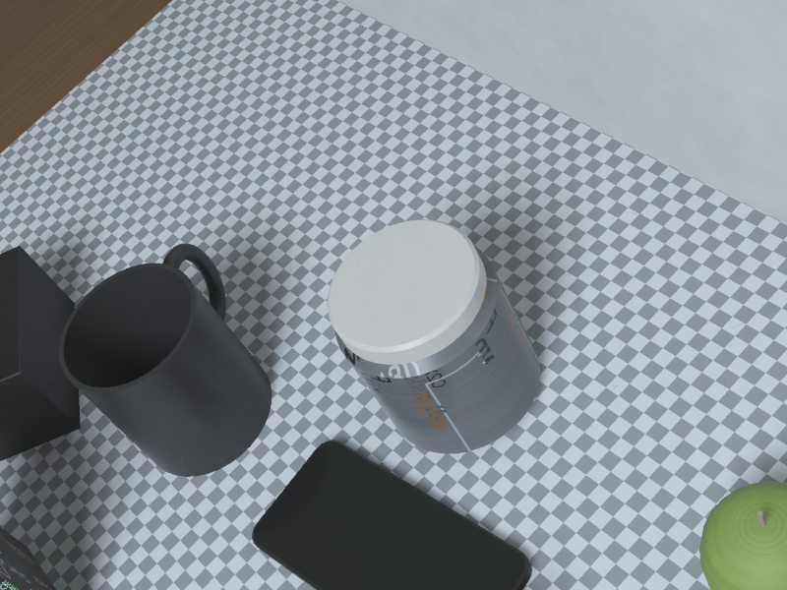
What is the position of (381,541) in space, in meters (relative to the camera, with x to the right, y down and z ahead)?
(-0.006, 0.129, 0.687)

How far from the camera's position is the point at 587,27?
72.2 centimetres

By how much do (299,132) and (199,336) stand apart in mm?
247

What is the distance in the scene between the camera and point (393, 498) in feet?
2.296

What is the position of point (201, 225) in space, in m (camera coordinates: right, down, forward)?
(-0.131, -0.047, 0.894)

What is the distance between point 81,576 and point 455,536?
9.10 inches

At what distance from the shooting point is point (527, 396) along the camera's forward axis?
70.0 centimetres

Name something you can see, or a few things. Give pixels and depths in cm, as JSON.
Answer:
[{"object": "mug", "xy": [190, 386], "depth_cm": 71.4}]

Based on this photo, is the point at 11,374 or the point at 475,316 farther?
the point at 11,374

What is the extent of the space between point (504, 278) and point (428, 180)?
0.104 m

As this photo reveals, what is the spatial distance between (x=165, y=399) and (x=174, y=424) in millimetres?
22

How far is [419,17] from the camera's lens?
2.924 feet

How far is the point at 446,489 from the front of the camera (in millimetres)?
701

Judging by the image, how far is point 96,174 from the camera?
38.15 inches

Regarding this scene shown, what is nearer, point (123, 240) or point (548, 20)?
point (548, 20)

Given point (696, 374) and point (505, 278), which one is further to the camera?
point (505, 278)

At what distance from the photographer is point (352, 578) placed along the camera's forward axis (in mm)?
680

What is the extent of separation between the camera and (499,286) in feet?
2.177
